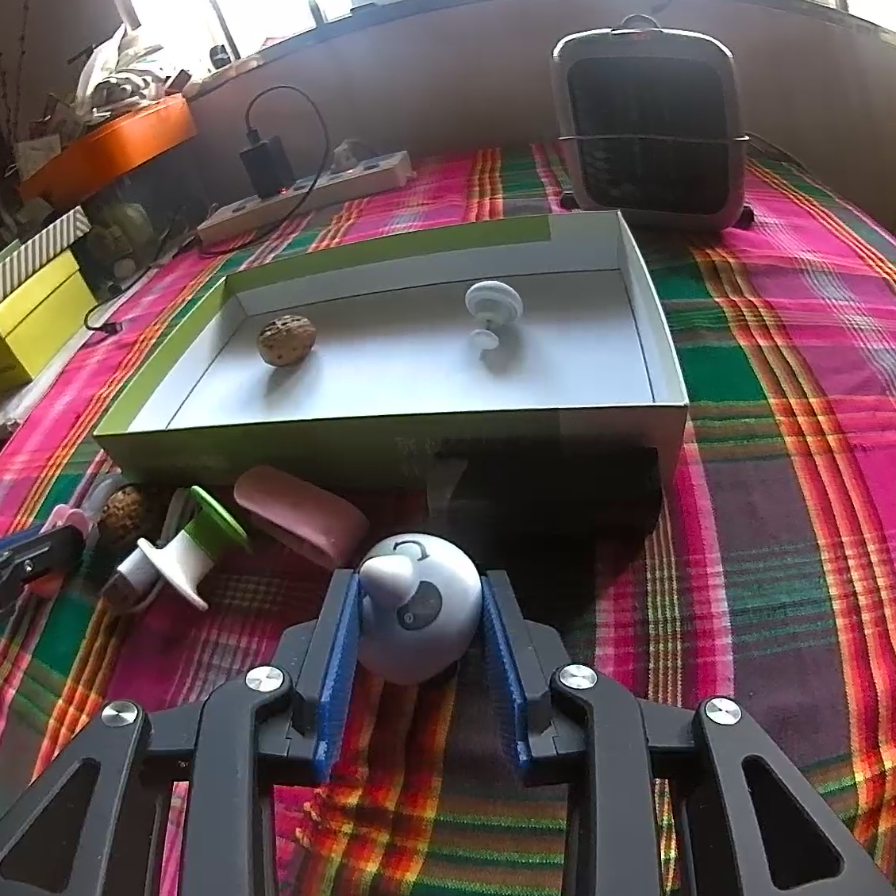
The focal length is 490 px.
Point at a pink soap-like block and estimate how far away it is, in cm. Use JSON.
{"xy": [303, 522], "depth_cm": 14.7}
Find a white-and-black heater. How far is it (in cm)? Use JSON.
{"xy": [652, 129], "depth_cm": 20.6}
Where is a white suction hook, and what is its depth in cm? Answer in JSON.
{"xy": [491, 308], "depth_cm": 20.6}
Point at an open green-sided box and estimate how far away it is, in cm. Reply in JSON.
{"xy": [386, 439], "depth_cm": 14.8}
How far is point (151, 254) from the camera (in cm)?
55.9
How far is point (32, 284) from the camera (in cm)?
40.0
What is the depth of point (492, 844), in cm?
9.0
